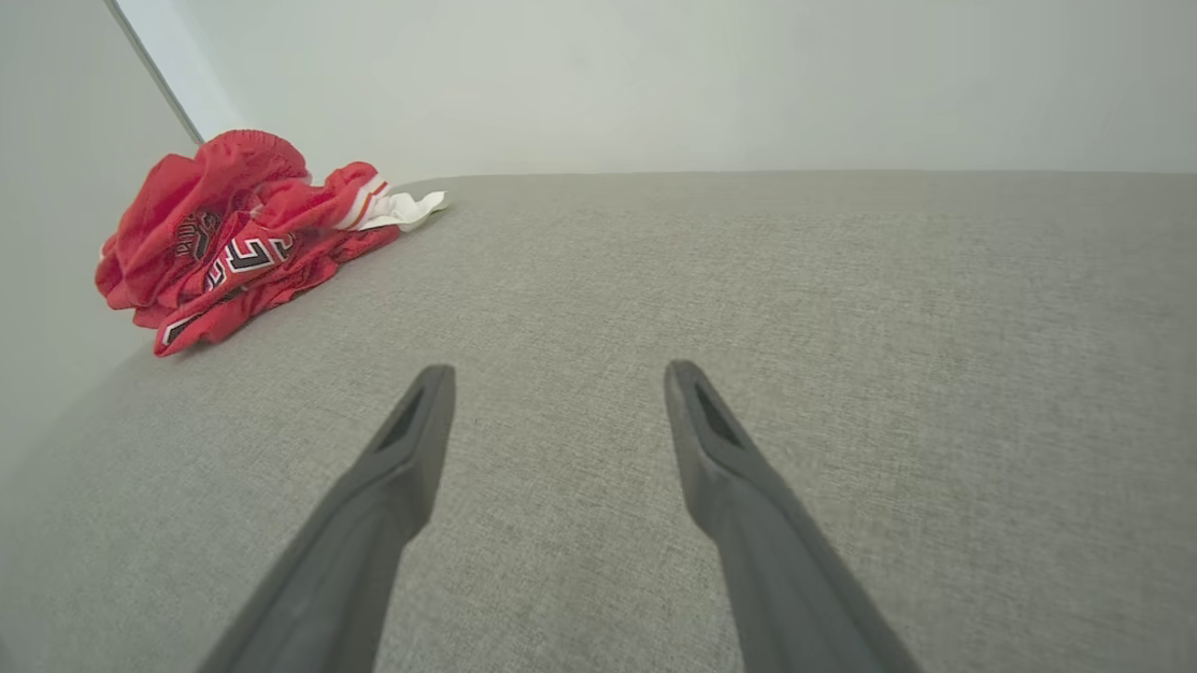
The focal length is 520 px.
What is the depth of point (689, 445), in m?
0.090
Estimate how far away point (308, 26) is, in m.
0.732
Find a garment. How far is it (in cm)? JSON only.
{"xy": [234, 233], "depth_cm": 37.4}
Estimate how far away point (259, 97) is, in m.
0.891
